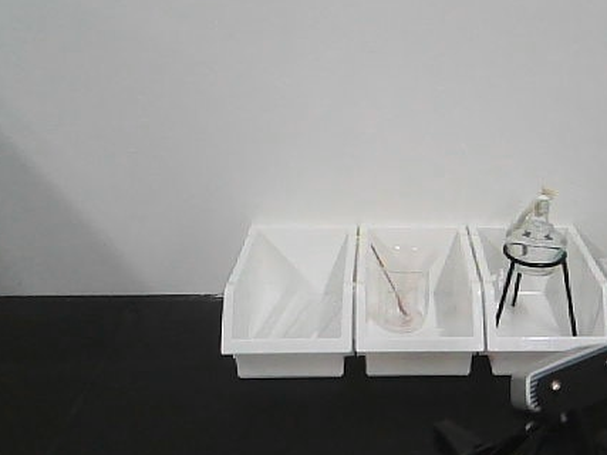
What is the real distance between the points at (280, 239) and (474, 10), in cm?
41.0
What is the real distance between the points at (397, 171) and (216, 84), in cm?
26.9
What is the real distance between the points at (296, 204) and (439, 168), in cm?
21.1
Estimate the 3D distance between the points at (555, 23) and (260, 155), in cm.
42.9
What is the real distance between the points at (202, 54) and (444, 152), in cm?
34.7
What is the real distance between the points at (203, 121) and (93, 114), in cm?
15.3
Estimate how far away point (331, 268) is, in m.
1.029
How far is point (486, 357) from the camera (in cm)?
85.5
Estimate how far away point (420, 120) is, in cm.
95.4
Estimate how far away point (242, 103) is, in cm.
93.7
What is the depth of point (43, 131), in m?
0.954
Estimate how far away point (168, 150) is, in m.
0.962
